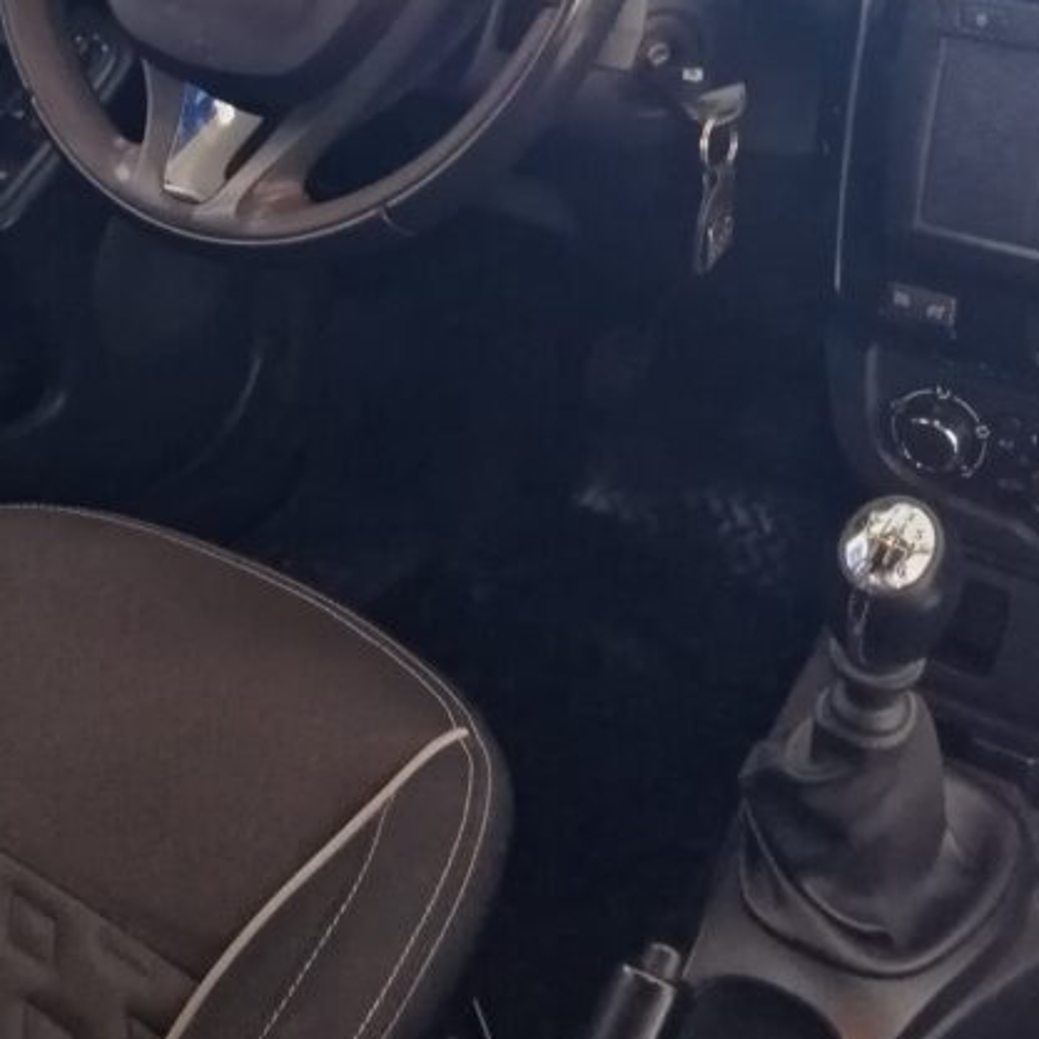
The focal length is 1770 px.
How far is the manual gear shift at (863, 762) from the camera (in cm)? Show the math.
Edges: (856, 509), (963, 944)
Actual span ≈ 19.7 cm
Apparent span = √((963 − 856)² + (944 − 509)²) = 448 px
Distance = focal length × actual span ÷ apparent span = 1770 × 19.7 ÷ 448 = 77.8 cm
